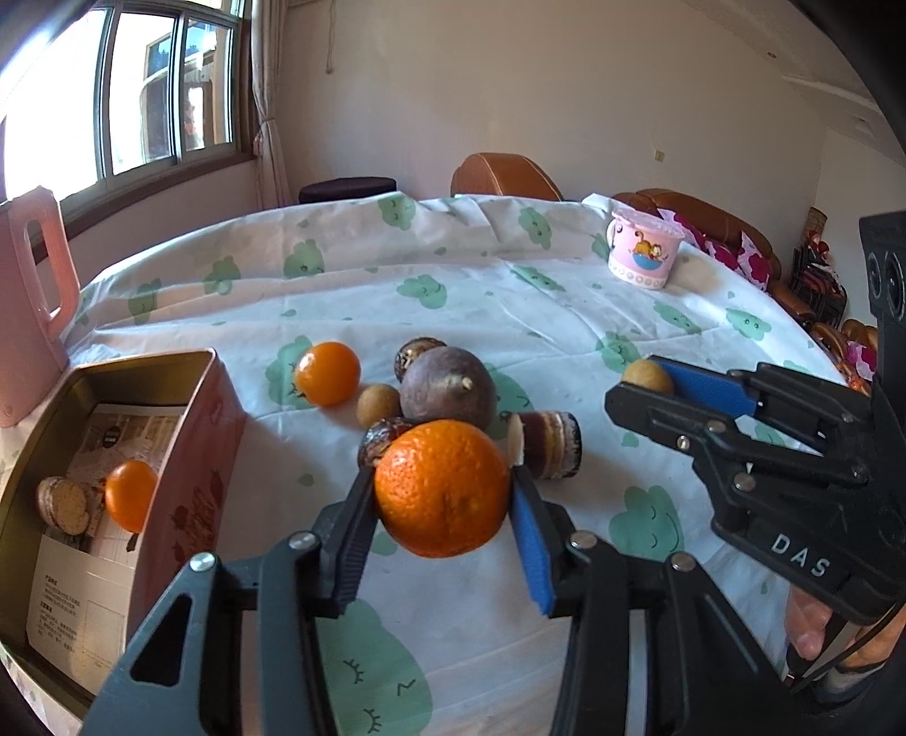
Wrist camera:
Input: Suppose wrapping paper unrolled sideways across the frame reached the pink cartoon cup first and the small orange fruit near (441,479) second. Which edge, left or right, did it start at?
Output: Right
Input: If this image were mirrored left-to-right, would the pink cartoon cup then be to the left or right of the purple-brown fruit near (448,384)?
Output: Left
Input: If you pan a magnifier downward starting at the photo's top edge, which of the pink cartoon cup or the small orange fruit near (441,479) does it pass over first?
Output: The pink cartoon cup
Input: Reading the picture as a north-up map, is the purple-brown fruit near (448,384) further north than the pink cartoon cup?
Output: No
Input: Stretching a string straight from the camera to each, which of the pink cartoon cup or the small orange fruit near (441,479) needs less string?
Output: The small orange fruit
